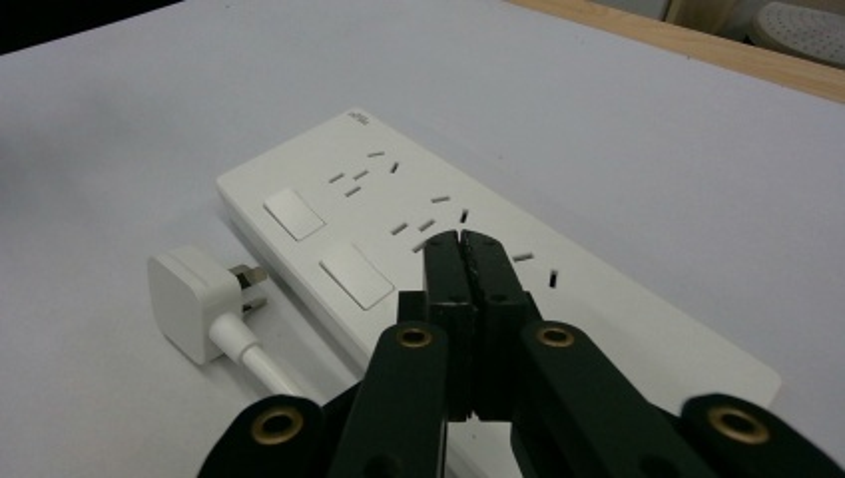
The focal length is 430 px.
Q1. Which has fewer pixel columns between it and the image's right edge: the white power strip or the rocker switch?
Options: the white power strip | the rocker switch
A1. the white power strip

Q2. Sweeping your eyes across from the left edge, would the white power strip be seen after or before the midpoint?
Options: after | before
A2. after

